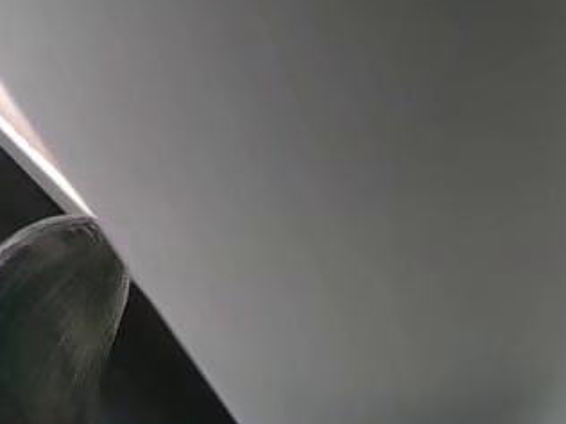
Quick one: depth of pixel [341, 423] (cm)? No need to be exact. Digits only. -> 6
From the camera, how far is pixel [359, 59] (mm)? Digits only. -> 44
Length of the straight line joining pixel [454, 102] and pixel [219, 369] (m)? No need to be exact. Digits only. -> 0.03
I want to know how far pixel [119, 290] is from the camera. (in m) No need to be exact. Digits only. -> 0.09
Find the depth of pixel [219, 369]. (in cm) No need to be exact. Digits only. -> 7
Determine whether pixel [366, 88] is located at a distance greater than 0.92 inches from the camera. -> yep
